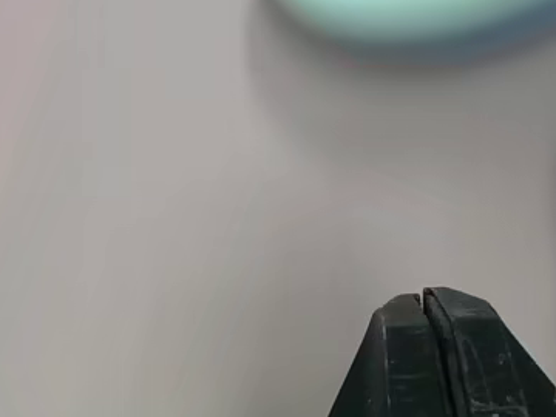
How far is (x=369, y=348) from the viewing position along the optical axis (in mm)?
74

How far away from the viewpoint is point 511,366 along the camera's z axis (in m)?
0.067

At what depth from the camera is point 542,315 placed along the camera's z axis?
16.2cm

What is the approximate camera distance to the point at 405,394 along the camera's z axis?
0.065 m

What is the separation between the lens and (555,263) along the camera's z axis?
165 mm

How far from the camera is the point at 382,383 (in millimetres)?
67

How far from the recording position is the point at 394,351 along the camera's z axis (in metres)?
0.072

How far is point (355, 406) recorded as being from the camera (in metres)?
0.067
